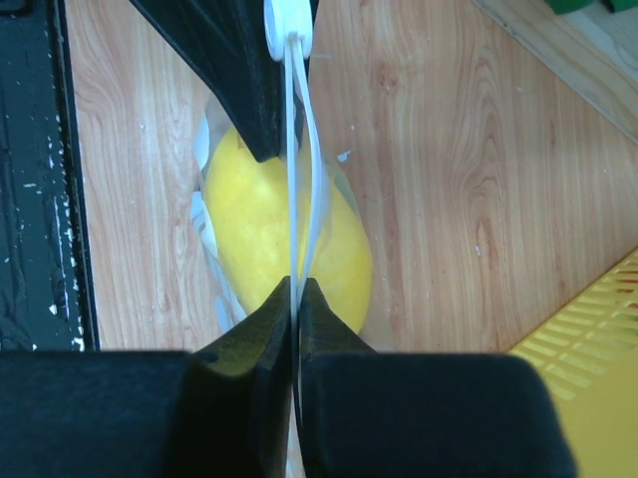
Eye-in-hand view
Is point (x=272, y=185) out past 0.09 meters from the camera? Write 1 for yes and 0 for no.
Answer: 1
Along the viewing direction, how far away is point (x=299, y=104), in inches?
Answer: 4.8
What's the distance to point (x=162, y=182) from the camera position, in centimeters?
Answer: 33.2
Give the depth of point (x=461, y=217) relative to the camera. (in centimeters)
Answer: 37.4
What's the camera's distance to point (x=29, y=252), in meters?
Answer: 0.317
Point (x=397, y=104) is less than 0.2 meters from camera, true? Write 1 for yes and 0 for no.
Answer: 0
